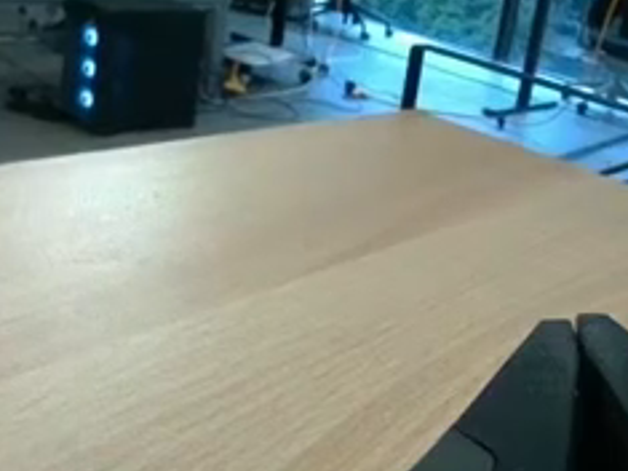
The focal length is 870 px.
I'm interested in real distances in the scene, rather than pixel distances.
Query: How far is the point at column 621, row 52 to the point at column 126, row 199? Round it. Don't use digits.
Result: Four hundred twelve centimetres
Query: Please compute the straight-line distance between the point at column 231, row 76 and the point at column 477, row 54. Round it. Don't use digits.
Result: One hundred fifty-eight centimetres
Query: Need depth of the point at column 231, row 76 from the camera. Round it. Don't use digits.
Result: Three hundred sixty-seven centimetres
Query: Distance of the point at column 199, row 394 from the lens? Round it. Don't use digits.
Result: Eighteen centimetres
